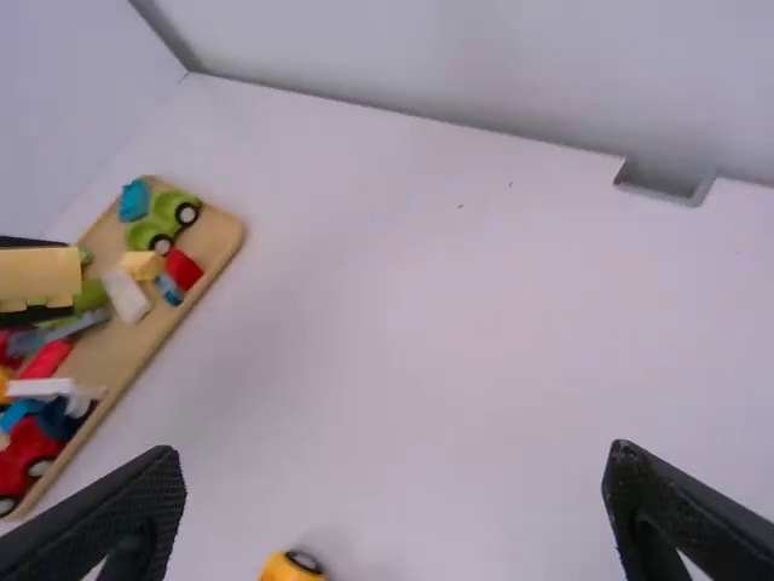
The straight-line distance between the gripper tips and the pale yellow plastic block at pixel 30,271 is 0.179 m.
